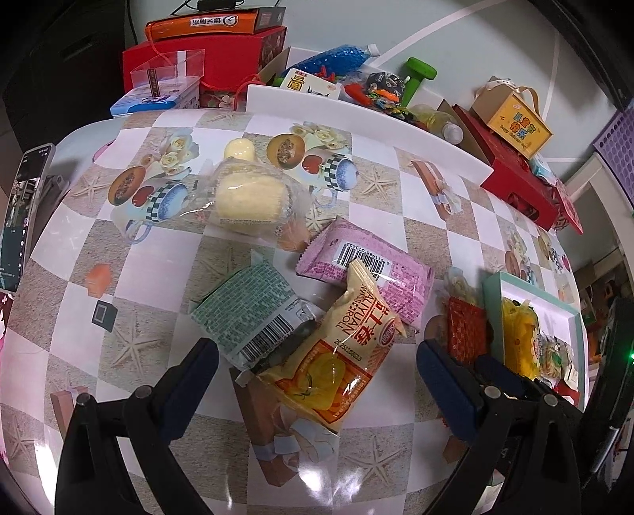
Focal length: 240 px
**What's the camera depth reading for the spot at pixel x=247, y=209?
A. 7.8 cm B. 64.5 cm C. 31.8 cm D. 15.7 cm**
D. 15.7 cm

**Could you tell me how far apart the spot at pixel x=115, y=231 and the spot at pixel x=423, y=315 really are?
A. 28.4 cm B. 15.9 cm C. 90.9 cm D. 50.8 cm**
A. 28.4 cm

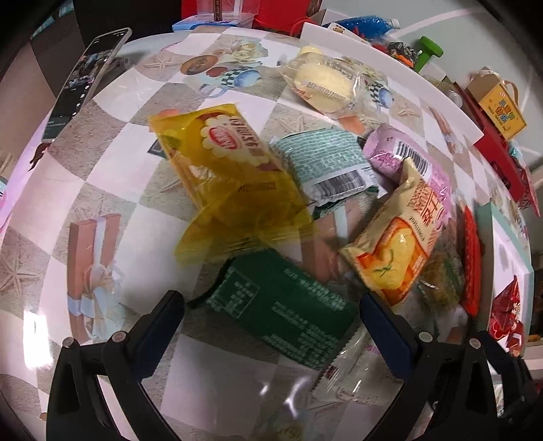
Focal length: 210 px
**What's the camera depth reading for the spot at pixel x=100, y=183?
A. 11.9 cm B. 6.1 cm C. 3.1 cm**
A. 11.9 cm

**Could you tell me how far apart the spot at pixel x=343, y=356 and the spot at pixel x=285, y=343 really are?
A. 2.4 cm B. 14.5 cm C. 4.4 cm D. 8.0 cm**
C. 4.4 cm

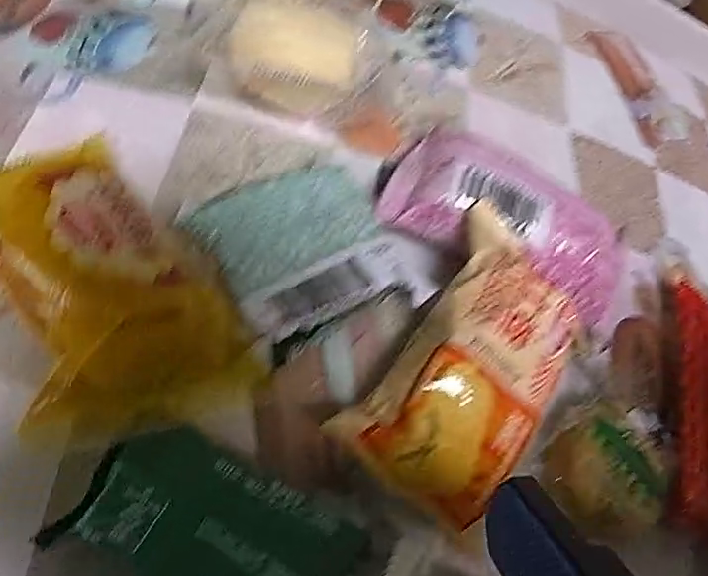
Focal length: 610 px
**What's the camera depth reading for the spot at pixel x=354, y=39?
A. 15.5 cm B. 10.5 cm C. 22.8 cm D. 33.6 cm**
C. 22.8 cm

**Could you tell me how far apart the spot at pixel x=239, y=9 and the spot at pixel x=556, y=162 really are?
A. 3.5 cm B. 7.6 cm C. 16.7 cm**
C. 16.7 cm

